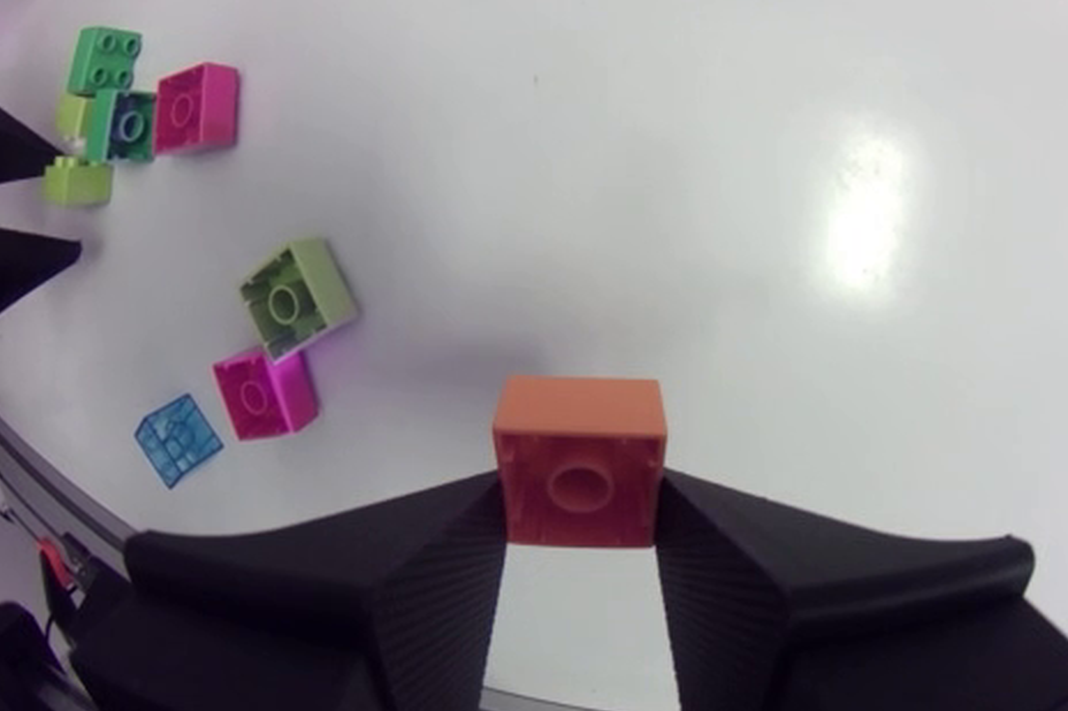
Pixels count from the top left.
Would you mind estimating how wide the orange brick is? No need to be exact.
around 3 centimetres
What is the distance between the camera and the orange brick? No need to be exact.
around 9 centimetres
